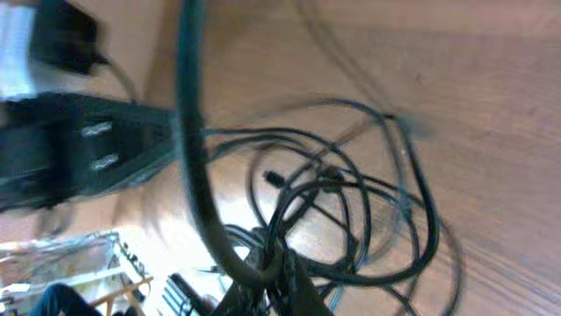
Where along the depth axis is the spot at pixel (40, 282), counting from the camera?

76.9 inches

Find the distance between the spot at pixel (497, 246) and the camera.

12.2 inches

what depth is the spot at pixel (392, 220) at

14.9 inches

At what distance from the camera does the spot at pixel (209, 77) appear?

25.1 inches

